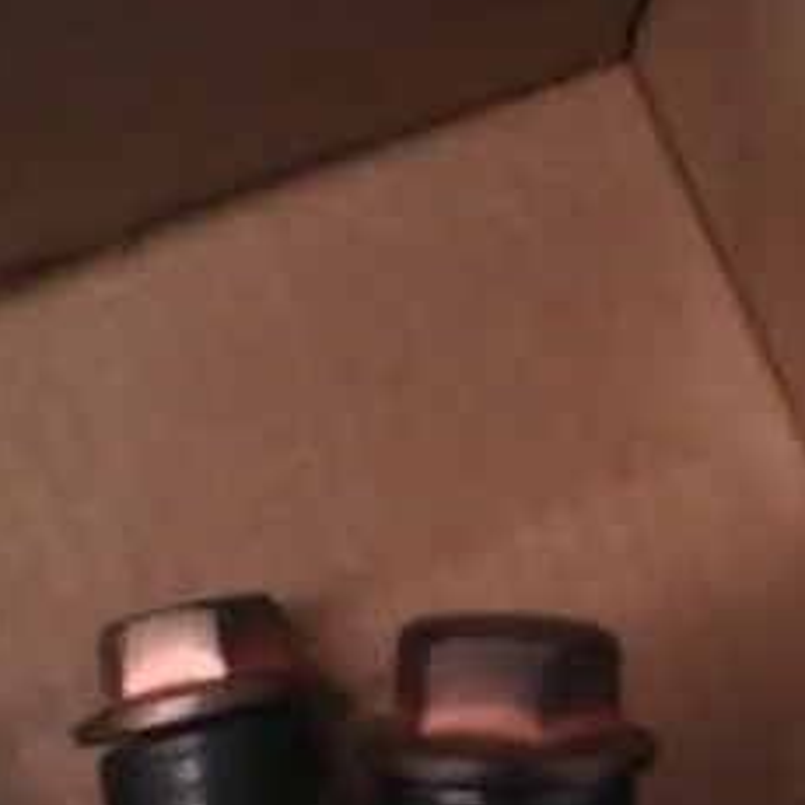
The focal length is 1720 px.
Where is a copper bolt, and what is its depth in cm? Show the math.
Pixel: (201, 659)
Endpoints: (106, 683), (296, 632)
Apparent span = sqrt((296 - 106)^2 + (683 - 632)^2) = 197 px
Physical span: about 1.5 cm
Distance = focal length * physical span / apparent span = 1720 * 1.5 / 197 = 13.1 cm
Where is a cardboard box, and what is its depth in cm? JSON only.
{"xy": [383, 197], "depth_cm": 16.2}
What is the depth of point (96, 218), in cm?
15.0
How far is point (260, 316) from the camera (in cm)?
15.8
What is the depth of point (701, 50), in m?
0.146
